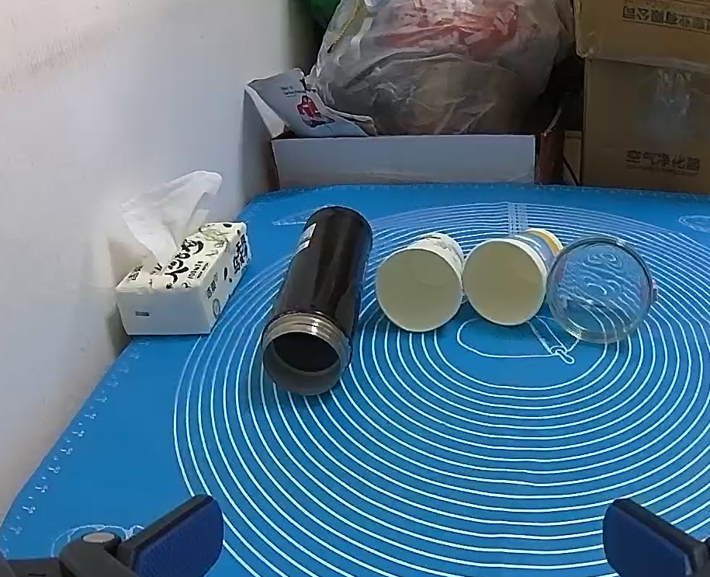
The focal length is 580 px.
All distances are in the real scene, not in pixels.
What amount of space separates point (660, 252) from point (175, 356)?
486mm

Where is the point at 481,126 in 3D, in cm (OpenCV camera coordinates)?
(16.3, -21.9, 74.2)

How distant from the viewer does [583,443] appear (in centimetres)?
34.0

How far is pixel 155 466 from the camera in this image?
0.371 meters

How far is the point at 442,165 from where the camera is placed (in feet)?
2.458

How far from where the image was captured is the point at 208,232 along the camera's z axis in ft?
1.861

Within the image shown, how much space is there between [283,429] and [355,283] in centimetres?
13.4

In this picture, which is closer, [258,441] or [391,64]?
[258,441]

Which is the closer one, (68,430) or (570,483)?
(570,483)

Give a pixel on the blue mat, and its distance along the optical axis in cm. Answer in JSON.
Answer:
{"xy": [493, 464], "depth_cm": 33.7}

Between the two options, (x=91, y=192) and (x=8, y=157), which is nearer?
(x=8, y=157)

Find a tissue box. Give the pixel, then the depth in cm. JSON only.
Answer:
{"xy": [182, 289], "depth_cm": 48.6}

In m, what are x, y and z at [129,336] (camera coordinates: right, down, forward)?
(-0.222, 0.042, 0.537)

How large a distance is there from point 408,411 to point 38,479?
0.922ft

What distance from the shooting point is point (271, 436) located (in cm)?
38.4

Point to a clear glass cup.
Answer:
[601,298]

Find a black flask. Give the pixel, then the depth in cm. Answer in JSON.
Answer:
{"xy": [316, 297], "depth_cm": 41.9}

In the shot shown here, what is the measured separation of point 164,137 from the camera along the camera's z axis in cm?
59.2

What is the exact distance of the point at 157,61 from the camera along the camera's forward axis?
56.6cm

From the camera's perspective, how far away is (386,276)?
17.98 inches

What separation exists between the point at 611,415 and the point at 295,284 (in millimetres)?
245
